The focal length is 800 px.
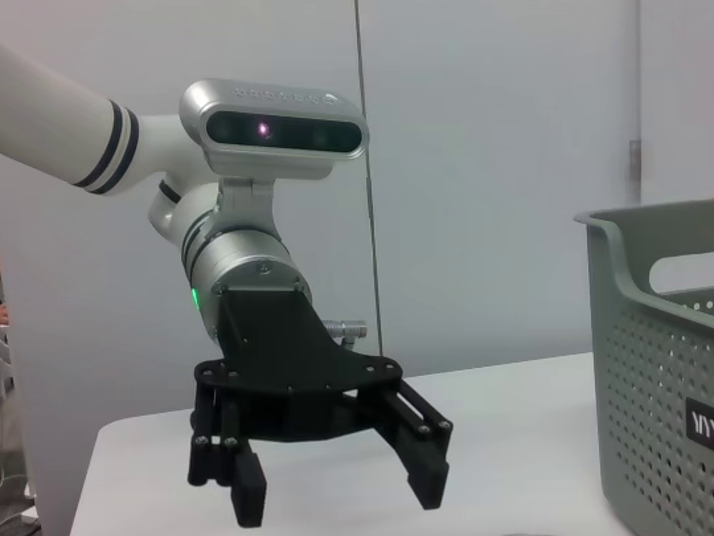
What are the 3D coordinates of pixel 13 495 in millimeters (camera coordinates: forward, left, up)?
(2337, 989, -657)

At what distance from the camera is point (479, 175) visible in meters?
0.878

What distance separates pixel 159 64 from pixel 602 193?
49.5 cm

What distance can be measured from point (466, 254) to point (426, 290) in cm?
6.0

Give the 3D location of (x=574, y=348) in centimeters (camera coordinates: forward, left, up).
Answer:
(93.3, -25.4, -9.4)

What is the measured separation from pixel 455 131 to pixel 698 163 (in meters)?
0.246

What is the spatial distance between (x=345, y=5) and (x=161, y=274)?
0.342m

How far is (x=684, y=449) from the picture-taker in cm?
42.9

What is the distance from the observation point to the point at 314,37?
83.0 cm

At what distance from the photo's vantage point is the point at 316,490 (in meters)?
0.610

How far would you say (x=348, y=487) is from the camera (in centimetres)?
61.1

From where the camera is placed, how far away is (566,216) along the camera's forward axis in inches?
35.33

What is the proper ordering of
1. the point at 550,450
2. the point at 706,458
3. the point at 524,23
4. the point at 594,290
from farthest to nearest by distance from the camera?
the point at 524,23 > the point at 550,450 > the point at 594,290 > the point at 706,458

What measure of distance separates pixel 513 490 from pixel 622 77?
49.7 centimetres

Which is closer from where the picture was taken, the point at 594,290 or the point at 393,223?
the point at 594,290

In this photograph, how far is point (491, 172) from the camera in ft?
2.882

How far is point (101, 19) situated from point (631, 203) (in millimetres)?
595

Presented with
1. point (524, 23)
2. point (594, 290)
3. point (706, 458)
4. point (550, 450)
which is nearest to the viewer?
point (706, 458)

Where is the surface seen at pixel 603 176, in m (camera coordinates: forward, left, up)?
(0.891, -0.274, 0.101)

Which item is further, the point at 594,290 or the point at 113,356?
the point at 113,356

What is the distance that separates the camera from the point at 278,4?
2.690 feet

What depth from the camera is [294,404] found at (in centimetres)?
36.9

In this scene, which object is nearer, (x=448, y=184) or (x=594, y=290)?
(x=594, y=290)
